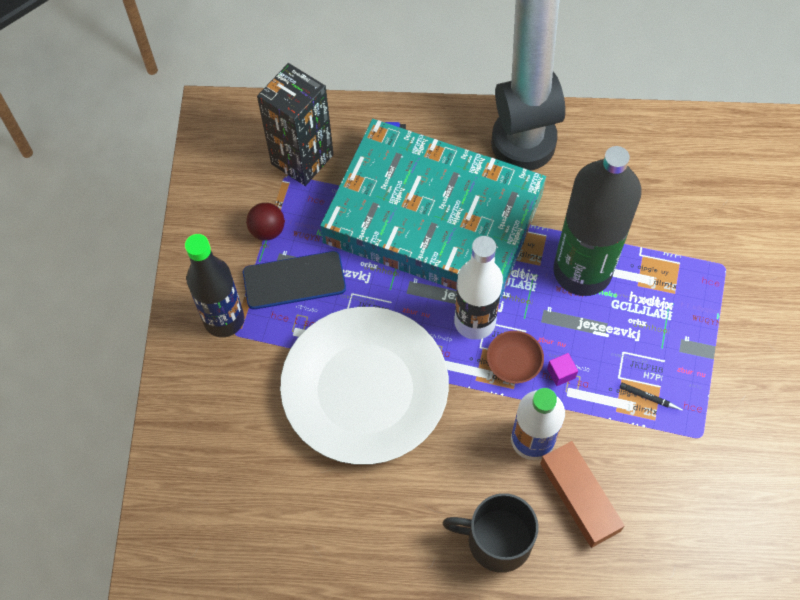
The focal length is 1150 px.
The pen at x=648, y=396 has a depth from the camera of 5.3 feet.
The distance between the lens and point x=549, y=65 is 5.2 feet.
Point x=607, y=166 is at a depth of 4.7 feet.
The camera's distance to point x=430, y=252 comes out to 5.4 feet.
The plate at x=364, y=385 is at a depth of 5.3 feet.
